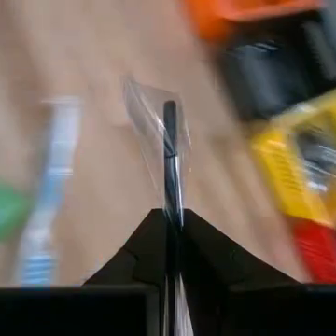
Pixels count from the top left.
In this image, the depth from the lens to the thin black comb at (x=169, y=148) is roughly 112 millimeters.
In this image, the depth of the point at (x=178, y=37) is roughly 341 millimeters.
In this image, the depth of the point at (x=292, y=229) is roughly 345 millimeters.
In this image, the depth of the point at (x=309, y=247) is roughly 330 millimeters.
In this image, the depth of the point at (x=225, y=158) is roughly 337 millimeters.
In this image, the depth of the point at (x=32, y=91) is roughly 258 millimeters.
